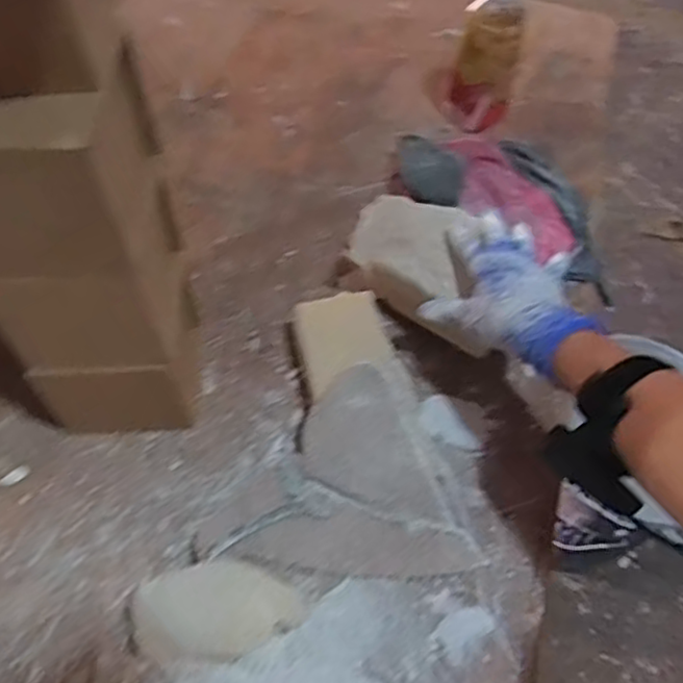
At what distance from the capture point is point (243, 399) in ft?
2.141

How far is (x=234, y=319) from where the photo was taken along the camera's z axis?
2.273ft

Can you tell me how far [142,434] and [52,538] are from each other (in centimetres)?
10.6

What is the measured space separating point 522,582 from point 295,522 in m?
0.183

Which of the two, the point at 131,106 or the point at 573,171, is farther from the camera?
the point at 573,171

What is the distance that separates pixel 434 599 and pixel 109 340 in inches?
12.29

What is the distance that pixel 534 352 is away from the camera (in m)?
0.503

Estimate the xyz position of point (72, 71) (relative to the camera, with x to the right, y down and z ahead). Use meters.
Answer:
(-0.144, -0.145, 0.375)

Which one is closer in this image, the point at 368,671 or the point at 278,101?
the point at 368,671

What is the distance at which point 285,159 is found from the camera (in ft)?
2.598

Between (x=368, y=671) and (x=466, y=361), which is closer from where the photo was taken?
(x=368, y=671)

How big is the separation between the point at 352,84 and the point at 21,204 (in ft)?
1.996

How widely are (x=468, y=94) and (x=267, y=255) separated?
0.292m

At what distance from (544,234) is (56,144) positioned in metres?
0.510

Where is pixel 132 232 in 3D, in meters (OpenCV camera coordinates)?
(-0.129, -0.068, 0.440)

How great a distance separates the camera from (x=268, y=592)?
515 millimetres

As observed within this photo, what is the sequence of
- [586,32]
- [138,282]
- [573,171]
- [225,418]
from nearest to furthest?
[138,282] → [225,418] → [573,171] → [586,32]

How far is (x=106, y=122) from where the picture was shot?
0.405 meters

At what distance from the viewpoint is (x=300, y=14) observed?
91.9 centimetres

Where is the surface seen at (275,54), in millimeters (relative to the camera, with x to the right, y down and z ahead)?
(-85, -367, 889)

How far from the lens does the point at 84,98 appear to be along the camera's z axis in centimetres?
38.5

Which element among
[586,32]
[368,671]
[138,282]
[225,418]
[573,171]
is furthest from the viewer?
[586,32]

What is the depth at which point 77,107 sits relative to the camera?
0.382 m
